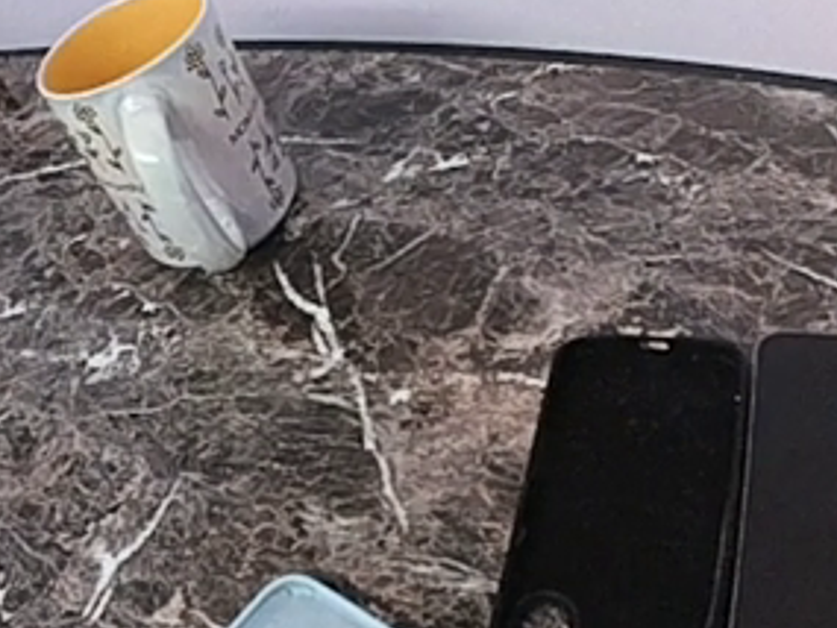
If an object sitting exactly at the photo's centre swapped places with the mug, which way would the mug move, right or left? right
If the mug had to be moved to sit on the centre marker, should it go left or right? right
